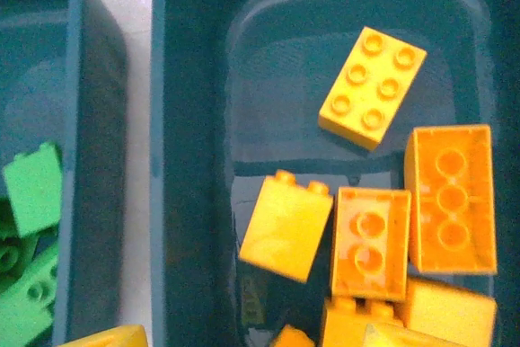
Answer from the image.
To shift a zoomed-in viewing window from the green lego seen at (33, 176) over to the yellow-orange lego seen at (361, 105), would the window move right or left?
a. right
b. left
a.
To approach the green lego seen at (33, 176) from the side away from the yellow-orange lego seen at (361, 105), do I come in from the left or right, in the camera view?
a. left
b. right
a.
